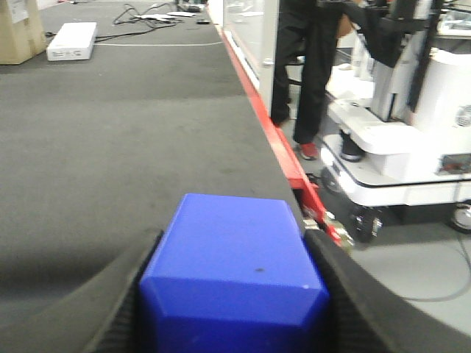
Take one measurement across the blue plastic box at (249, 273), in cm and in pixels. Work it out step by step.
Physical size ≈ 4.4 cm
Endpoints: (144, 273), (318, 273)
Size in the image = 318 − 144 = 174 px
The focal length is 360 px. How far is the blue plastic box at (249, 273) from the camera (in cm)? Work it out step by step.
Depth = focal length × physical size ÷ size in the image = 360 × 4.4 ÷ 174 = 9.1 cm
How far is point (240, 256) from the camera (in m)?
0.097
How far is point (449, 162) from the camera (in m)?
1.548
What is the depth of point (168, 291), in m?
0.088
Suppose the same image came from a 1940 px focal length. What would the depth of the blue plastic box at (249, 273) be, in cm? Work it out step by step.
Depth = focal length × physical size ÷ size in the image = 1940 × 4.4 ÷ 174 = 49.1 cm
